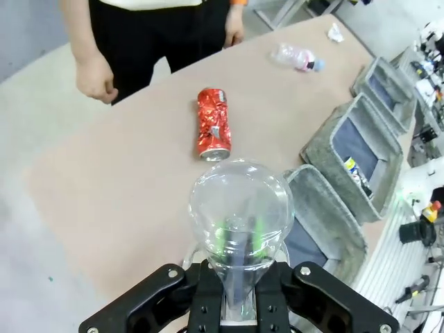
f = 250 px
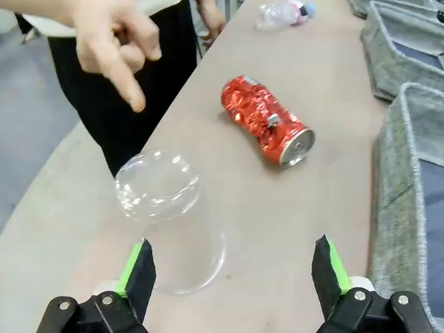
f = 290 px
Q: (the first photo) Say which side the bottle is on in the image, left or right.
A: right
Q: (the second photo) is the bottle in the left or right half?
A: right
